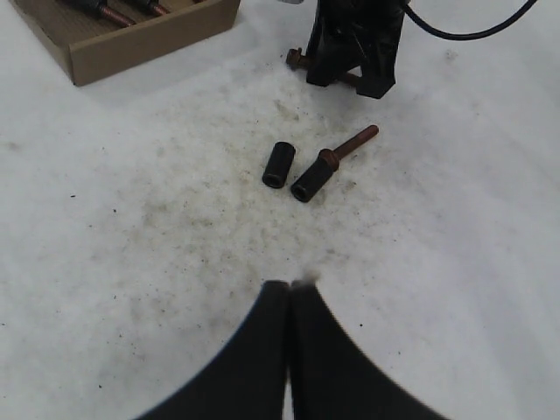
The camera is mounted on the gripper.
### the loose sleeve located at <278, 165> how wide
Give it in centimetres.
1.8 centimetres.

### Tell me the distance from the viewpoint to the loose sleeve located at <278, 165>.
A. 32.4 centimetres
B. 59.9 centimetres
A

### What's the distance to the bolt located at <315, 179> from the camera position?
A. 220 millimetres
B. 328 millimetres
B

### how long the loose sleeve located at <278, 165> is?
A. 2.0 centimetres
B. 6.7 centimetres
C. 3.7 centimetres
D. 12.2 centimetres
C

